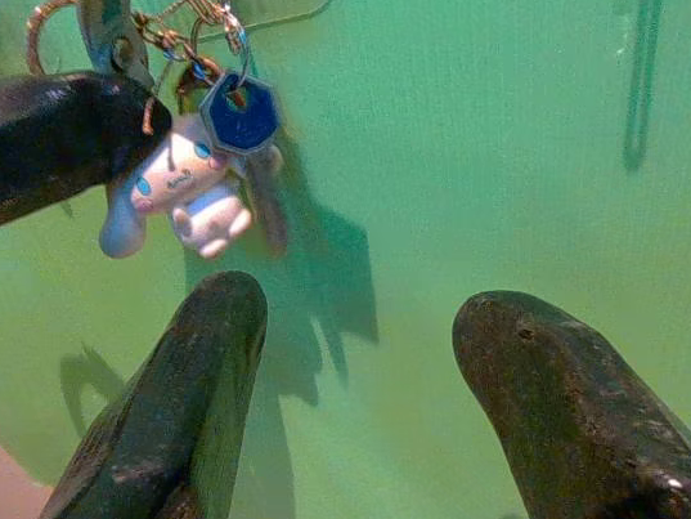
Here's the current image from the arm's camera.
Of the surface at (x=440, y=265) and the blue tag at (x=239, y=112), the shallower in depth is the blue tag at (x=239, y=112).
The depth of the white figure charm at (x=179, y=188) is 5.1 in.
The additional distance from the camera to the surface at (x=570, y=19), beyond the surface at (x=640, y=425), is 2.1 in.
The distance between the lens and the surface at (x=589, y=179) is 5.3 in.
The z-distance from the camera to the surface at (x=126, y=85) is 4.6 in.
